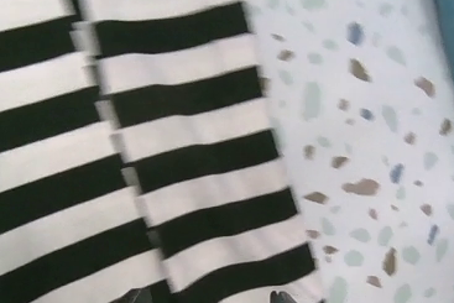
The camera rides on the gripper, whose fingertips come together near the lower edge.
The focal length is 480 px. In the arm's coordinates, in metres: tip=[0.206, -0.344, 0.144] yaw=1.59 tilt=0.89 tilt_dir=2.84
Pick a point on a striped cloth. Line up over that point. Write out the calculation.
Striped cloth: at (204, 229)
Going straight down, the gripper lands at: (129, 261)
Error right in the picture ~ 0.044 m
Error up in the picture ~ 0.018 m
Picture right, in the arm's axes = (cos(yaw), sin(yaw)) = (cos(1.59), sin(1.59)) = (-0.019, 1.000)
Picture up, in the arm's axes = (-sin(yaw), cos(yaw)) = (-1.000, -0.019)
Move = error right * picture right + error up * picture up = 0.044 * (-0.019, 1.000) + 0.018 * (-1.000, -0.019) = (-0.019, 0.044) m
Target = tip + move = (0.206, -0.344) + (-0.019, 0.044) = (0.187, -0.300) m
Distance to move = sqrt((-0.019)**2 + 0.044**2) = 0.048 m
Lined up before the move (within 0.02 m)? 0.048 >= 0.02, so no
